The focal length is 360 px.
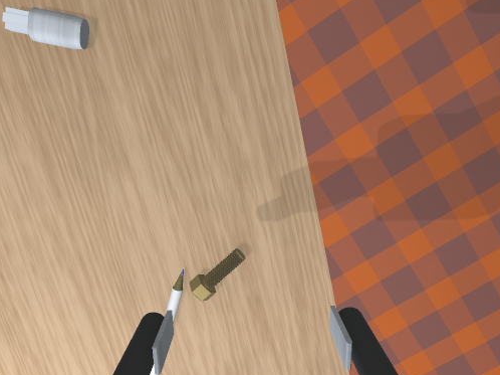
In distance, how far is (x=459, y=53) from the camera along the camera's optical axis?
0.728 feet

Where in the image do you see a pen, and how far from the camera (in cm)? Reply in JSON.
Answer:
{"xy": [174, 306], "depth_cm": 24.2}

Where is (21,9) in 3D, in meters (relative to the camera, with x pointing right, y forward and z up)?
(-0.137, 0.215, 0.106)

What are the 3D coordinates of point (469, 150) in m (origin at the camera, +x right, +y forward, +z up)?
(0.141, 0.232, 0.023)

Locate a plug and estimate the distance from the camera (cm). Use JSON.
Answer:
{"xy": [48, 27], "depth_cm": 20.5}

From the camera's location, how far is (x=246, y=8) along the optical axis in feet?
0.709

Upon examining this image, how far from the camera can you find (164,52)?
220mm

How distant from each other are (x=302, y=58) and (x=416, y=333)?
8.13 inches

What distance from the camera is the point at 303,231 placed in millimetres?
240

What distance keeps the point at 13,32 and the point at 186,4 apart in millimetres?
107

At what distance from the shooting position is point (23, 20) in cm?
20.5

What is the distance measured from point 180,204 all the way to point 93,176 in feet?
0.195

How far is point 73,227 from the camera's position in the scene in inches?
9.41

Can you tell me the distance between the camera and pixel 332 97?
0.741ft

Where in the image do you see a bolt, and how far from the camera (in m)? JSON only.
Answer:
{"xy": [208, 281], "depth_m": 0.234}

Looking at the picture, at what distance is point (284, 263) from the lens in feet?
0.802
